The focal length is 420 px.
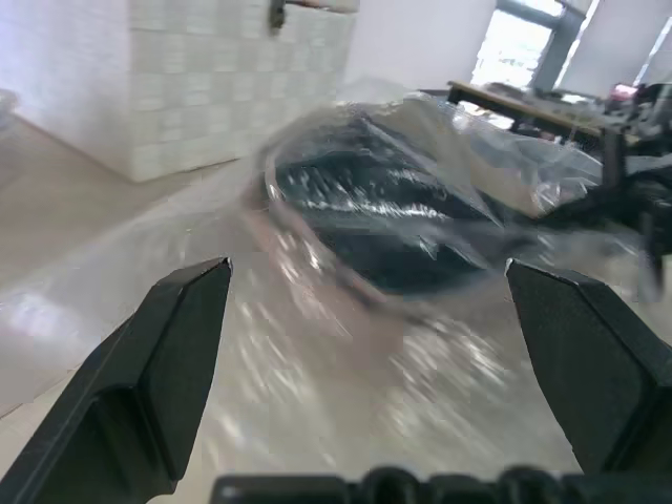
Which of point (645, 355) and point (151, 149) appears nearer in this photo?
point (645, 355)

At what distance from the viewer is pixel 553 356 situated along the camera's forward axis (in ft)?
0.271

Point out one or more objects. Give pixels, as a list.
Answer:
- cap (390, 226)

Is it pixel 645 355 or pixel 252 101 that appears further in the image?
pixel 252 101

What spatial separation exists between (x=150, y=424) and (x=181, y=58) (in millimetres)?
309

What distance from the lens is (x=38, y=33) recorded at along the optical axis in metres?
0.315

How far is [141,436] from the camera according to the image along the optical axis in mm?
63

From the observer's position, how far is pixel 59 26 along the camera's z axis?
0.976ft

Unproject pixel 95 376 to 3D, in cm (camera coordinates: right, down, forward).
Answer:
(-3.6, 1.8, 6.1)

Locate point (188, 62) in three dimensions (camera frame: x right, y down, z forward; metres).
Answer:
(-0.112, -0.146, 0.311)

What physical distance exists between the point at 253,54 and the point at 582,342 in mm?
367

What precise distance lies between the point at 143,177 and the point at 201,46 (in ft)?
0.362

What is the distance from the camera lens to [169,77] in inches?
11.94

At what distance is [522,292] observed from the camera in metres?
0.097

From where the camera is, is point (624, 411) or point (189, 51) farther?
point (189, 51)

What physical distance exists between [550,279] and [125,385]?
0.264 ft

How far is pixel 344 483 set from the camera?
0.164 feet

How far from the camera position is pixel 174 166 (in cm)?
34.0
